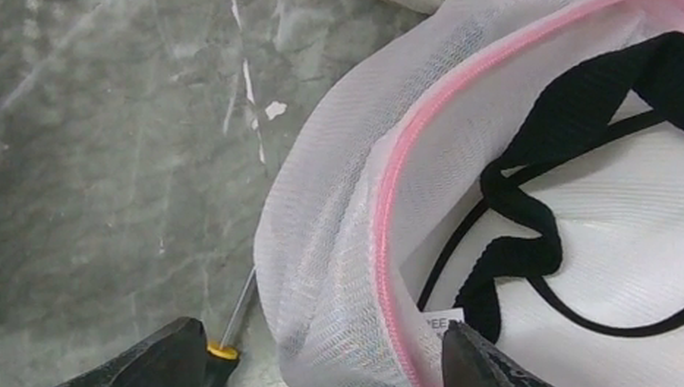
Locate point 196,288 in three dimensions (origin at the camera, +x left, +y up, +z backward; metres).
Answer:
(0.062, -0.041, -0.268)

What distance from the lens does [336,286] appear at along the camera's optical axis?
16.4 centimetres

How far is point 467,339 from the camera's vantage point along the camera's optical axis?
0.123 meters

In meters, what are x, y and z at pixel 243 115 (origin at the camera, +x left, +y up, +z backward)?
(0.040, 0.032, -0.264)

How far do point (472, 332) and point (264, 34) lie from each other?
0.172m

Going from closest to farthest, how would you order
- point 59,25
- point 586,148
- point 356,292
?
1. point 356,292
2. point 586,148
3. point 59,25

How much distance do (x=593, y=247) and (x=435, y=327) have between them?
5.5 centimetres

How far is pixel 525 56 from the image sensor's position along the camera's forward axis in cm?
16.7

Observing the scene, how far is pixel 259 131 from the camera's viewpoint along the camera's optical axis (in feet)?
0.866

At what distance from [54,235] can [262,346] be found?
100 millimetres

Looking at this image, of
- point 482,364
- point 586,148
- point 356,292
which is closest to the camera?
point 482,364

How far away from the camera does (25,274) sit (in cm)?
27.0

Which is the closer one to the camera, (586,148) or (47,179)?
(586,148)

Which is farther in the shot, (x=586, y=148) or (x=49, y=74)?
(x=49, y=74)

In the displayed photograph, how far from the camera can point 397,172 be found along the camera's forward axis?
0.155 meters

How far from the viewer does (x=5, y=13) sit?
26.4cm

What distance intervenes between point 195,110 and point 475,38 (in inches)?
5.09

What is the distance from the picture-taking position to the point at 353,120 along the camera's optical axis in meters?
0.186

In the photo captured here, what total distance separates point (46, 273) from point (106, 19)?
0.109 metres

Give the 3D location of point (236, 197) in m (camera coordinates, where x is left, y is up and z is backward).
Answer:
(0.044, -0.002, -0.266)

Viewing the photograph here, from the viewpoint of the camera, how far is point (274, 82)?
0.863ft

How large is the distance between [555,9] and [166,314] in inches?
7.59

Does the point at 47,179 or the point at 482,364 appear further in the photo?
the point at 47,179
